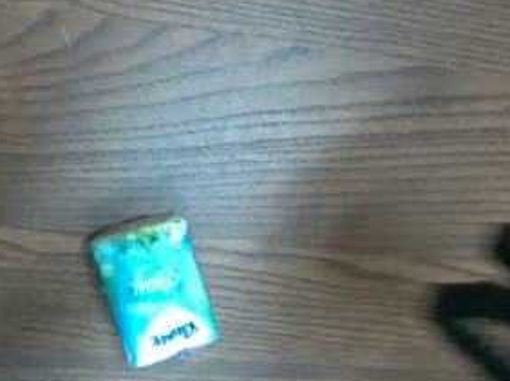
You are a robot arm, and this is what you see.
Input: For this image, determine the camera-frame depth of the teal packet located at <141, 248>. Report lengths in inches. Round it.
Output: 12
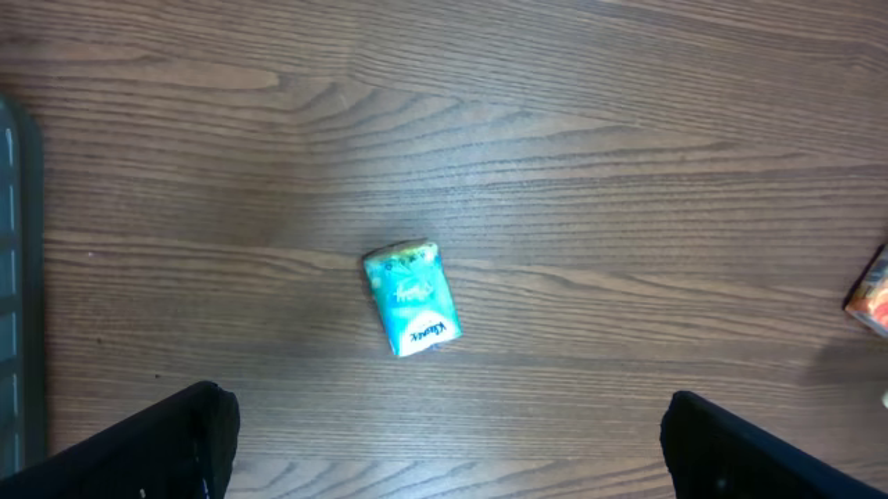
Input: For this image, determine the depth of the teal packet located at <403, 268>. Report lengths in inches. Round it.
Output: 12
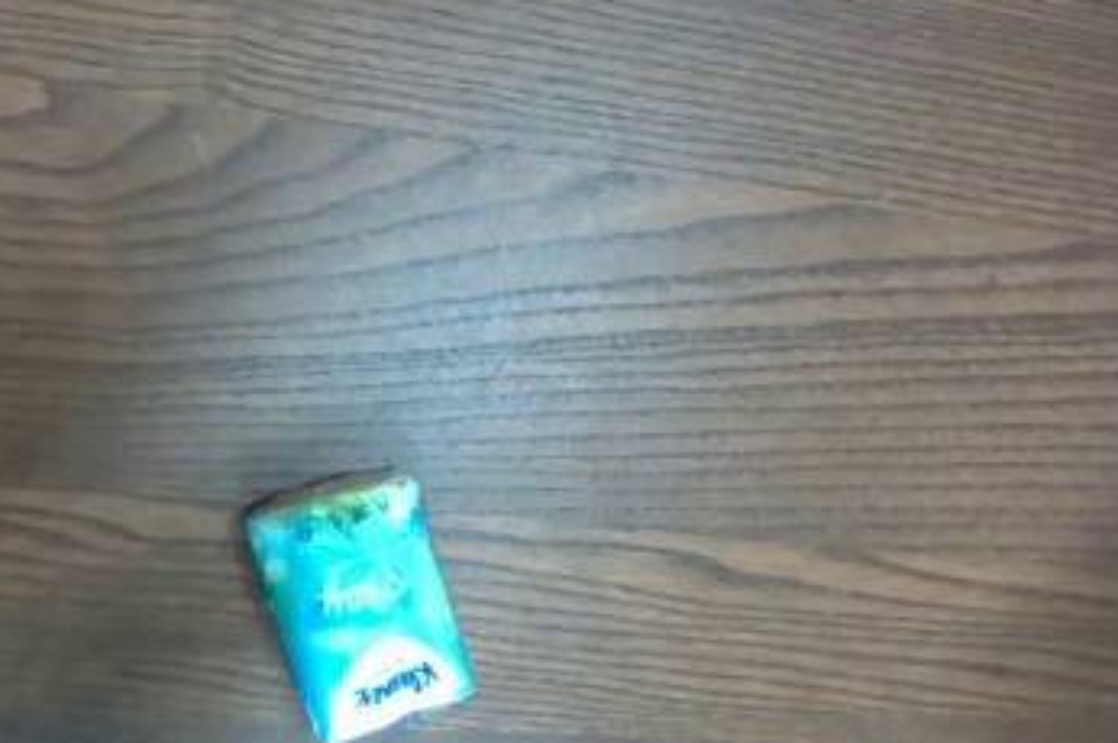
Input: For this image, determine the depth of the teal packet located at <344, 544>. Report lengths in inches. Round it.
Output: 12
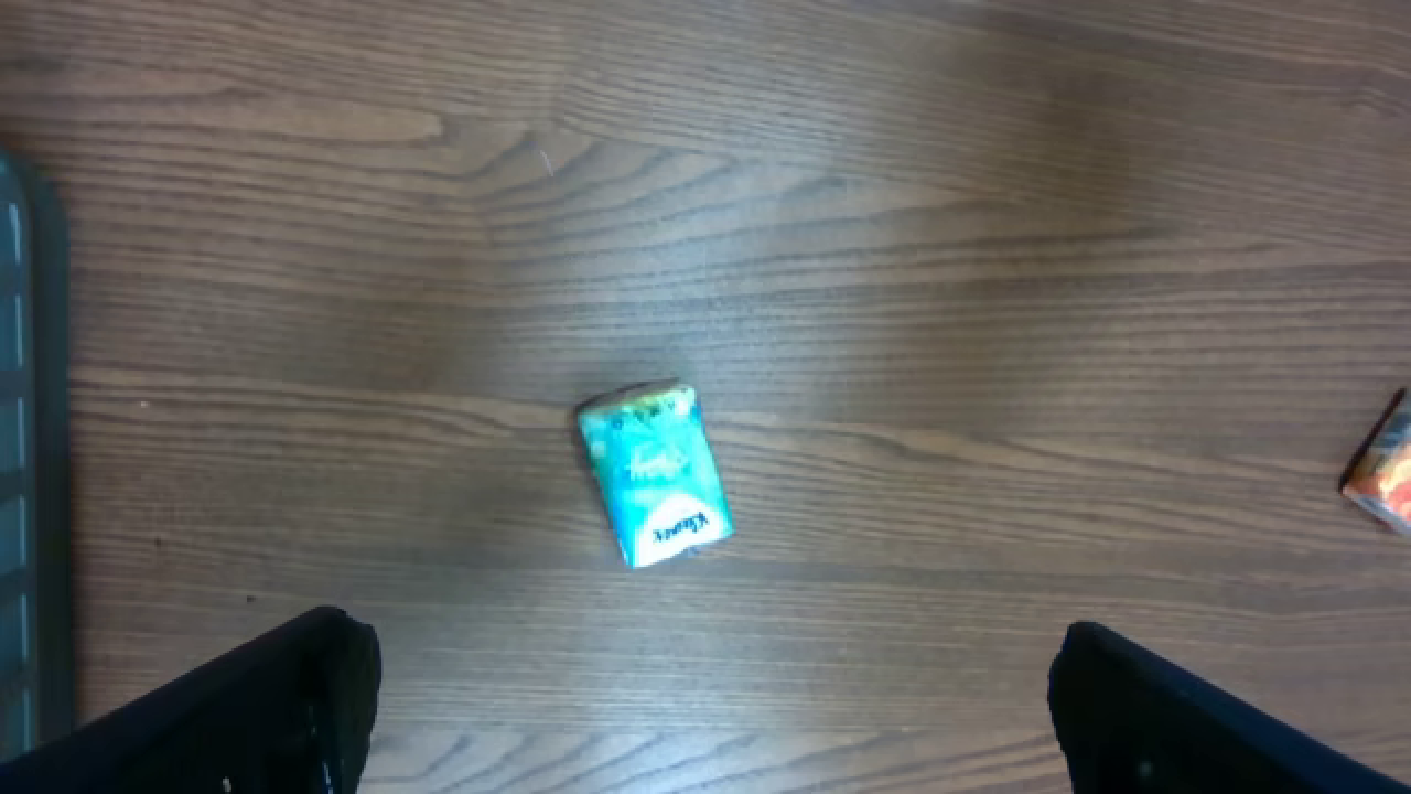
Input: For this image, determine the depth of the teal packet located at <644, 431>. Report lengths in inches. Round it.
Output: 12
